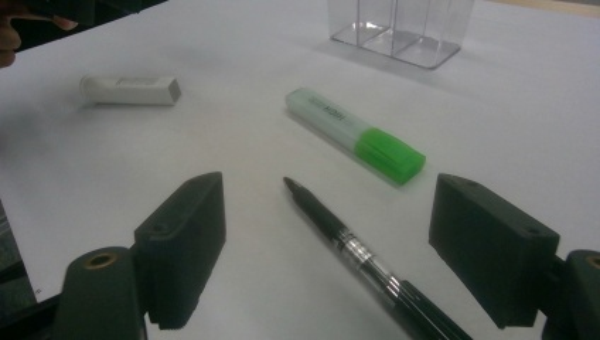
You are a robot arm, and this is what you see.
the surface at (157, 278) z-depth = 6.5 cm
the surface at (197, 132) z-depth = 25.1 cm
the surface at (568, 189) z-depth = 17.7 cm
the surface at (60, 176) z-depth = 23.2 cm
the surface at (371, 255) z-depth = 15.1 cm
